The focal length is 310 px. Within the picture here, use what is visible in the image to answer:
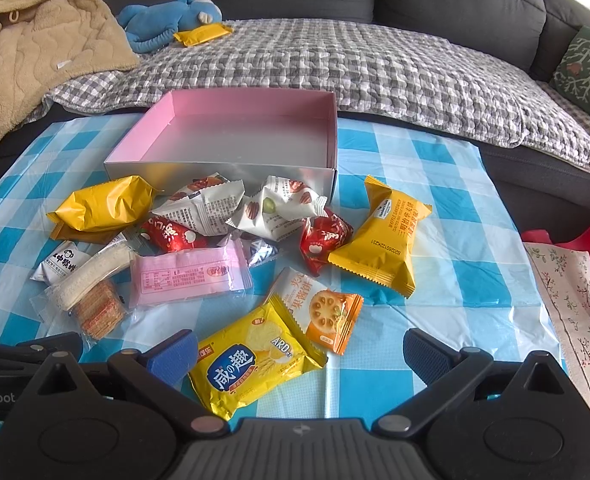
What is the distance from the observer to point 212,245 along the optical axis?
0.919 ft

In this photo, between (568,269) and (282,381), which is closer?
(282,381)

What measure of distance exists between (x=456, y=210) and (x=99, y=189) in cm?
37.3

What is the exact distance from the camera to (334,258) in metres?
0.248

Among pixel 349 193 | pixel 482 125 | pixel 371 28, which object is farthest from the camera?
pixel 371 28

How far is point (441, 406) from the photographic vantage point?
5.8cm

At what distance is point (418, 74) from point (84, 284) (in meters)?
0.543

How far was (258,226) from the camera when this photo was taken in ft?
0.816

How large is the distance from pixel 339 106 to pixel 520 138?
0.331 meters

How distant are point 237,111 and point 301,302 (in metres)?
0.335

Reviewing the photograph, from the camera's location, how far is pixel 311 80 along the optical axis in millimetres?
447

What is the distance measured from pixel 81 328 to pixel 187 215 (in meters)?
0.131

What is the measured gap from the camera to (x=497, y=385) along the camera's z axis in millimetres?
72

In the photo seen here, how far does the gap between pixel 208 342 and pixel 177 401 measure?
14.4cm

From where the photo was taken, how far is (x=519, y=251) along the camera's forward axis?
0.957 feet

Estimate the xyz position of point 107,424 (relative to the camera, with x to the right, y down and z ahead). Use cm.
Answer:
(-3.8, 3.6, 4.7)

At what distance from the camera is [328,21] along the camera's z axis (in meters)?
0.714

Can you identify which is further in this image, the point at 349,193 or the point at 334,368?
the point at 349,193

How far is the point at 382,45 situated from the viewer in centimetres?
55.0

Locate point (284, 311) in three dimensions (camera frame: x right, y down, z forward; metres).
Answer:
(-0.008, 0.050, 0.219)

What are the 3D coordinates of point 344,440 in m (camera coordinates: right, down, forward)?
(0.009, 0.037, 0.050)

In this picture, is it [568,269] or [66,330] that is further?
[568,269]

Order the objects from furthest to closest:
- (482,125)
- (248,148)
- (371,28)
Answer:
(371,28) > (482,125) > (248,148)
